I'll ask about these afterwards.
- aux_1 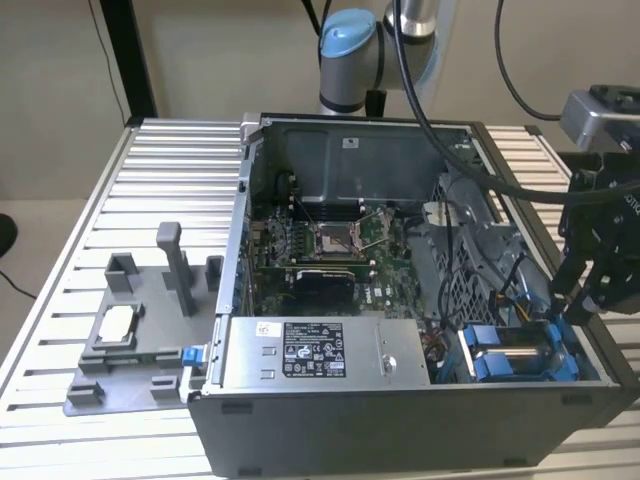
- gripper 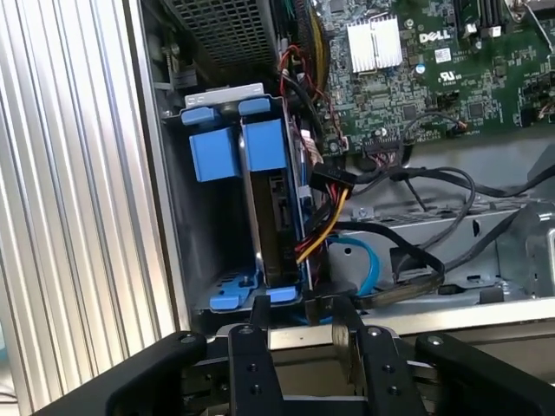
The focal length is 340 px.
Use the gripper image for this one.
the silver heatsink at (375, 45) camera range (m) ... 0.305
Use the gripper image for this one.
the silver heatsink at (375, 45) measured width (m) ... 0.044
